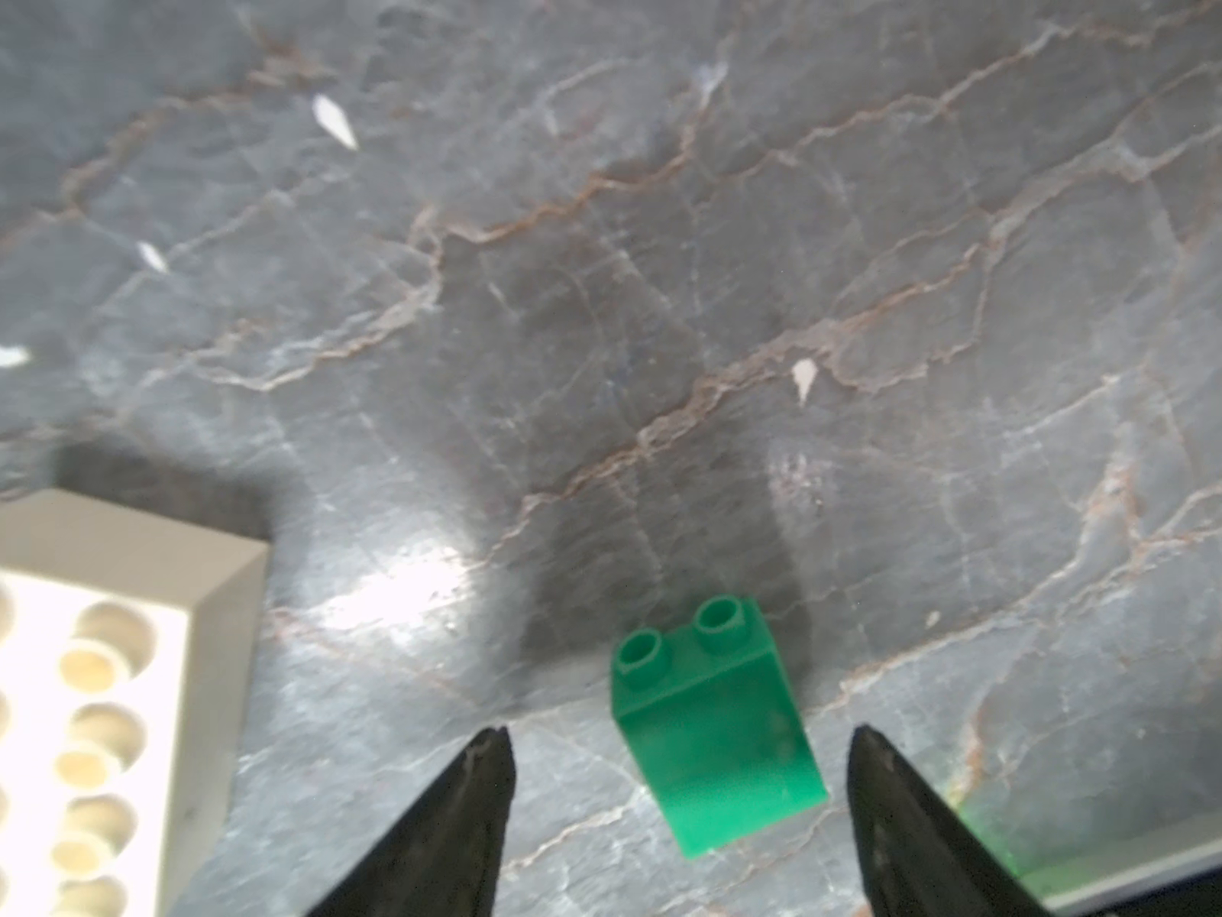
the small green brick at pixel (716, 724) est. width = 31 millimeters
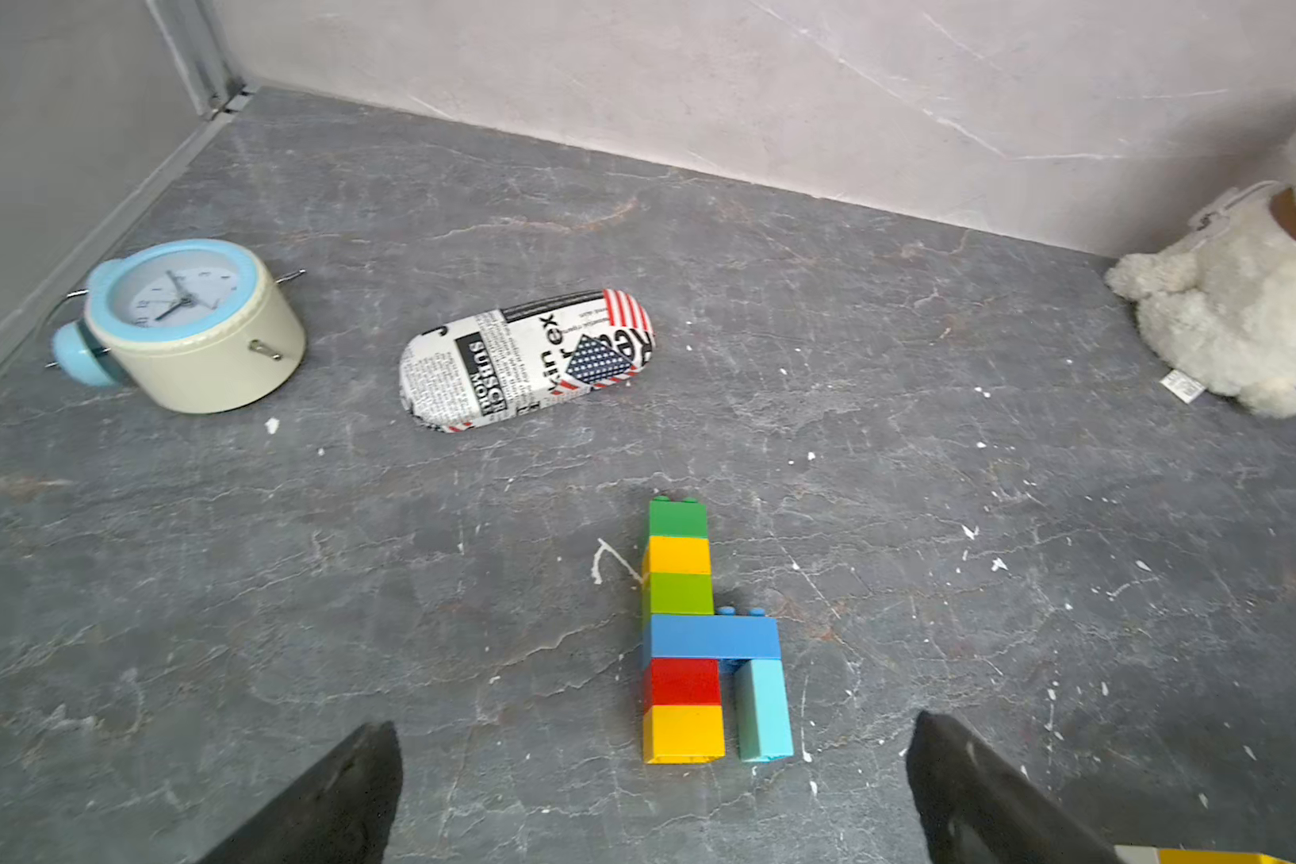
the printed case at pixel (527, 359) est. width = 61 millimeters
